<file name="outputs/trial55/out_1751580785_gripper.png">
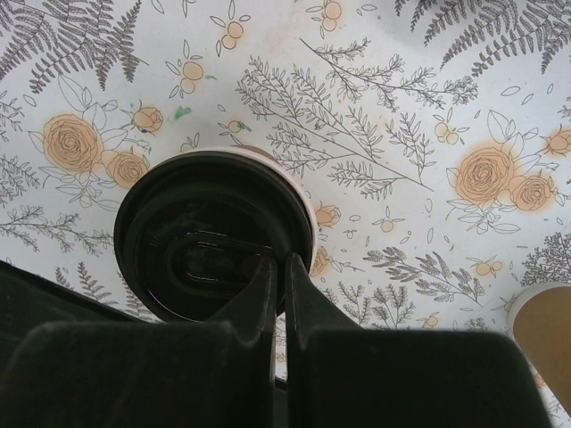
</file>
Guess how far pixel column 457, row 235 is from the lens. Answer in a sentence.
The camera's distance to pixel column 457, row 235 comes out to 10.5 inches.
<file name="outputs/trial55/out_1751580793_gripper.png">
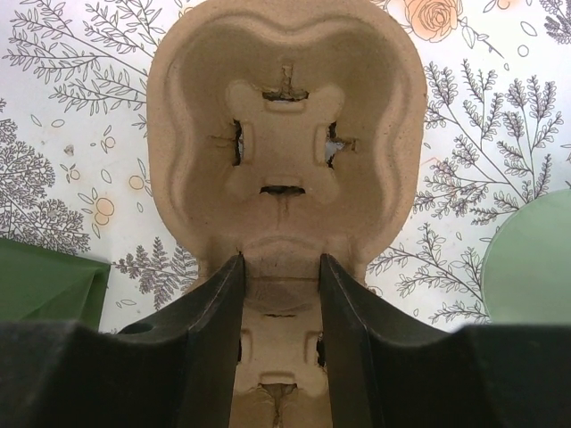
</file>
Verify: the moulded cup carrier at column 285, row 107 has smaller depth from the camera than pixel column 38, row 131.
Yes.
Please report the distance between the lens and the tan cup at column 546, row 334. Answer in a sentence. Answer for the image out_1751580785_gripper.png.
The camera sees the tan cup at column 546, row 334 at a depth of 9.7 inches.
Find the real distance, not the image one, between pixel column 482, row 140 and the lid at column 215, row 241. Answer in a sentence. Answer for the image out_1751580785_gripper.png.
Pixel column 482, row 140 and the lid at column 215, row 241 are 8.0 inches apart.
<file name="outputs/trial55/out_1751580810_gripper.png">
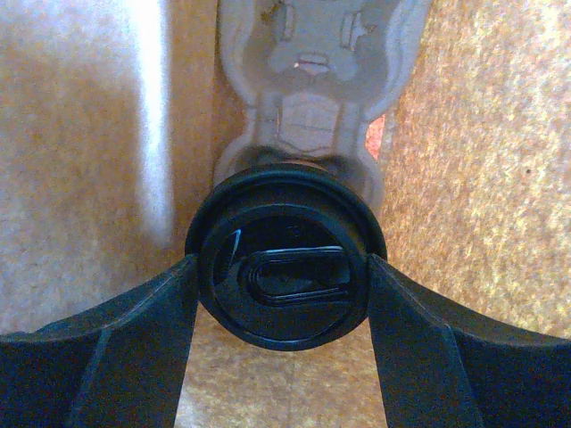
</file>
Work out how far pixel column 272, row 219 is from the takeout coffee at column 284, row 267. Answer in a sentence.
The distance separating pixel column 272, row 219 and the takeout coffee at column 284, row 267 is roughly 0.8 inches.
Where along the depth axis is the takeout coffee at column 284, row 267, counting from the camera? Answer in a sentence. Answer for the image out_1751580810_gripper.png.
The takeout coffee at column 284, row 267 is at a depth of 5.3 inches.
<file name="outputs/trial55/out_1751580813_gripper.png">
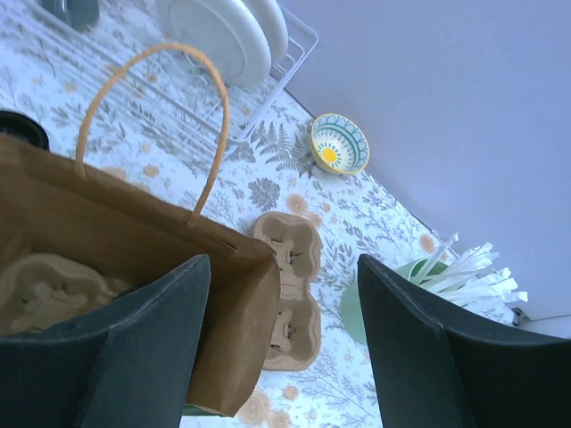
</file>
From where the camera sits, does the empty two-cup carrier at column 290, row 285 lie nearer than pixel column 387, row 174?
Yes.
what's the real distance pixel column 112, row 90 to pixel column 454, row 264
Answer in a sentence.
distance from pixel column 112, row 90 to pixel column 454, row 264 is roughly 22.1 inches
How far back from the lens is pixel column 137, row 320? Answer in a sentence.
Pixel column 137, row 320 has a depth from the camera of 3.1 inches.
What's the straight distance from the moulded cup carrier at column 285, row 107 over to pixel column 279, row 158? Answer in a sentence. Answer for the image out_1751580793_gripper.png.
Going straight from the moulded cup carrier at column 285, row 107 to pixel column 279, row 158 covers 0.9 inches.
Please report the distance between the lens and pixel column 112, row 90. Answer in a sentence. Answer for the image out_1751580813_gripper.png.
Looking through the camera, pixel column 112, row 90 is about 21.1 inches away.
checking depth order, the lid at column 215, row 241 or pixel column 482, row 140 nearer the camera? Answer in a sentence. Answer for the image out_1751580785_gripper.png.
Of the lid at column 215, row 241 and pixel column 482, row 140, the shallower in depth is the lid at column 215, row 241.
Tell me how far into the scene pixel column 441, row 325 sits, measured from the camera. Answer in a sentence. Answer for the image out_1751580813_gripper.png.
The estimated depth of pixel column 441, row 325 from the camera is 2.9 inches.
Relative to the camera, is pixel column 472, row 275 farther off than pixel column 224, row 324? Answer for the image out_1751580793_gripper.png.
Yes.
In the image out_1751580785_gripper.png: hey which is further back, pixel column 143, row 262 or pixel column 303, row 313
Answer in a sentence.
Of pixel column 143, row 262 and pixel column 303, row 313, the one farther from the camera is pixel column 143, row 262.
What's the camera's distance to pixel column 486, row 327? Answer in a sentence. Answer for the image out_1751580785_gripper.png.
Along the camera's viewing axis, pixel column 486, row 327 is 11.7 inches out.
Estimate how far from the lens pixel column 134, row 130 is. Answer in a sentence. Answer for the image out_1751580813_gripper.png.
From the look of it, pixel column 134, row 130 is 20.8 inches from the camera.
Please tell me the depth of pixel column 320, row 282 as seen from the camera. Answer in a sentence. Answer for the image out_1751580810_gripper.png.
Seen from the camera, pixel column 320, row 282 lies at a depth of 5.3 inches.
